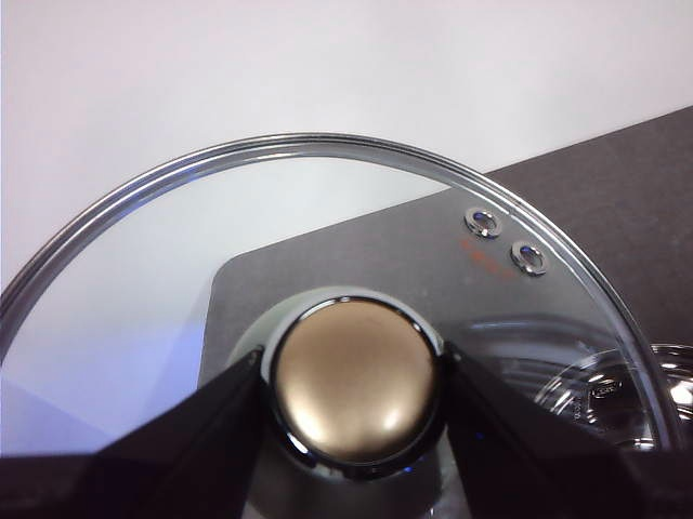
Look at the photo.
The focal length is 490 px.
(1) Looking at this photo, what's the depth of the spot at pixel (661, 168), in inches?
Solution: 28.3
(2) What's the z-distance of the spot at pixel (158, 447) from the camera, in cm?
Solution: 8.1
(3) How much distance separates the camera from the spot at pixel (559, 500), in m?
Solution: 0.070
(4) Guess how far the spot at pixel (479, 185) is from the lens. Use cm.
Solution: 19.2
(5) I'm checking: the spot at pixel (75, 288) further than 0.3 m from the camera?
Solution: no
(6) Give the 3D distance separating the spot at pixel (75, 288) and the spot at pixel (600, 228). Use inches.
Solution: 26.8
